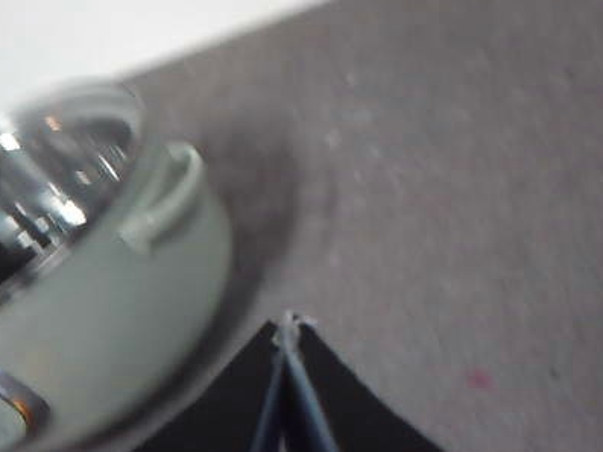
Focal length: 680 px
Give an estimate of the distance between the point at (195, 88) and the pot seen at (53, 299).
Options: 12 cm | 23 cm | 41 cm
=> 41 cm
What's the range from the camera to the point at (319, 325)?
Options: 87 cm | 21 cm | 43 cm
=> 43 cm
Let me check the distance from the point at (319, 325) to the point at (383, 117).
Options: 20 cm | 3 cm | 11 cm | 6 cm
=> 20 cm
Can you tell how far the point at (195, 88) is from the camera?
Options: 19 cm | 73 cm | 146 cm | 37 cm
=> 73 cm
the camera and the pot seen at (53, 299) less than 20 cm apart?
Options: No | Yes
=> No
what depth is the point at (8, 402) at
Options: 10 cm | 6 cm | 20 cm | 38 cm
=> 38 cm
